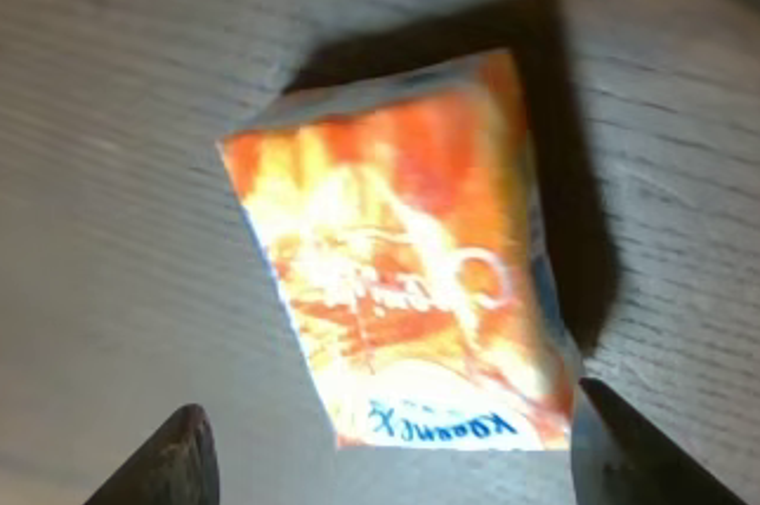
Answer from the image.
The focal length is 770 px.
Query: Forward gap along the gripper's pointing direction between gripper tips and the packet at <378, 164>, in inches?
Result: 1.7 inches
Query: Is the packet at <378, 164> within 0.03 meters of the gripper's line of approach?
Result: yes
